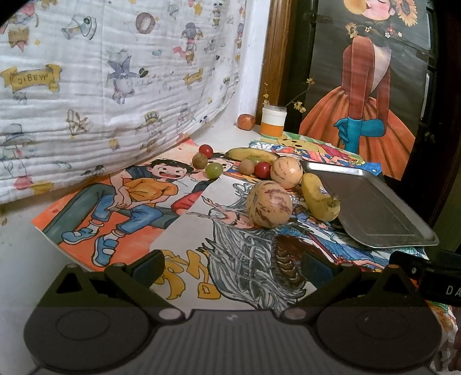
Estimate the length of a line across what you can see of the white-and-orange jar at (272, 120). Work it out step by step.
Actual size: about 7.9 cm
Edges: (261, 118), (284, 123)
Size in the image = sqrt((284 - 261)^2 + (123 - 118)^2) = 24 px
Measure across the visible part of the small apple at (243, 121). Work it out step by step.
Actual size: about 6.6 cm
Edges: (236, 120), (255, 123)
Size in the image = sqrt((255 - 236)^2 + (123 - 120)^2) = 19 px
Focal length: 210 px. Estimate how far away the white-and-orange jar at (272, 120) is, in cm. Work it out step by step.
Distance = focal length * actual size / size in the image = 210 * 7.9 / 24 = 69.1 cm
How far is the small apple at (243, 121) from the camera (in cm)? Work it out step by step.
Distance = focal length * actual size / size in the image = 210 * 6.6 / 19 = 72.9 cm
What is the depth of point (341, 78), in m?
0.767
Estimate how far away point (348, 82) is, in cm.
76.3
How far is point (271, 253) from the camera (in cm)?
20.0
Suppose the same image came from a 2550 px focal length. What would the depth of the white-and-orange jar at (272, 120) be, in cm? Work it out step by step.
Distance = focal length * actual size / size in the image = 2550 * 7.9 / 24 = 839.4 cm
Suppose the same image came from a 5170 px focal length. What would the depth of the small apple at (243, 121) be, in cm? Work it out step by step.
Distance = focal length * actual size / size in the image = 5170 * 6.6 / 19 = 1795.9 cm
